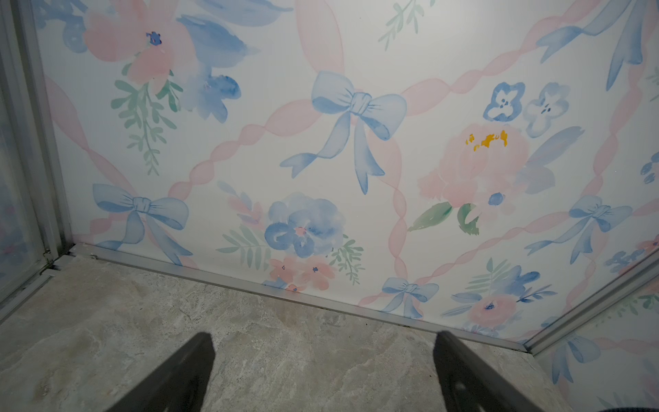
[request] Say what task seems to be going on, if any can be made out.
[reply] No clear task visible
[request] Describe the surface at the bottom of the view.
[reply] It is a mottled, stone-like surface in beige and grey.
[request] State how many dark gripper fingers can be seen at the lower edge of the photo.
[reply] There are two dark gripper fingers.
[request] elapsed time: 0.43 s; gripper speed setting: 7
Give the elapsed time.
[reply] 0.43 s
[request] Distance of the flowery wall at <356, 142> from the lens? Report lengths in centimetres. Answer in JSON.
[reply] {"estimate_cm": 36.7}
